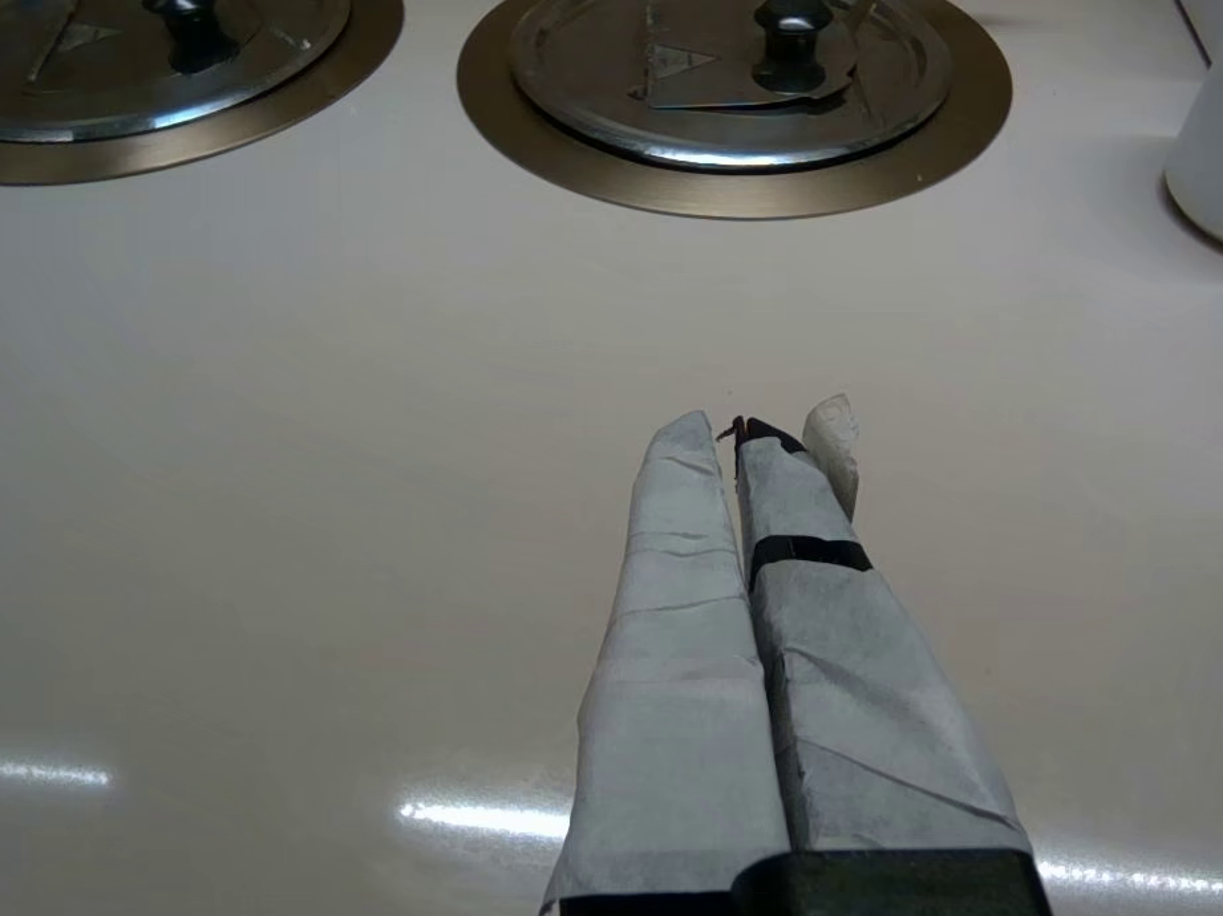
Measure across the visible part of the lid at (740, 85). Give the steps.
Real size ≈ 21.6 cm
Edges: (519, 85), (948, 85)
Size in the image = 948 − 519 = 429 px
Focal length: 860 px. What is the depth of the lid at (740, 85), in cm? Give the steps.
Depth = focal length × real size / size in the image = 860 × 21.6 / 429 = 43.3 cm
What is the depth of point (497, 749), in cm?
23.3
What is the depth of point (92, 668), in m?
0.25
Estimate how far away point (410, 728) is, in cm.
23.7
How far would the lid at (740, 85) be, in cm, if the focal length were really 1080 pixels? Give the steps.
Depth = focal length × real size / size in the image = 1080 × 21.6 / 429 = 54.4 cm
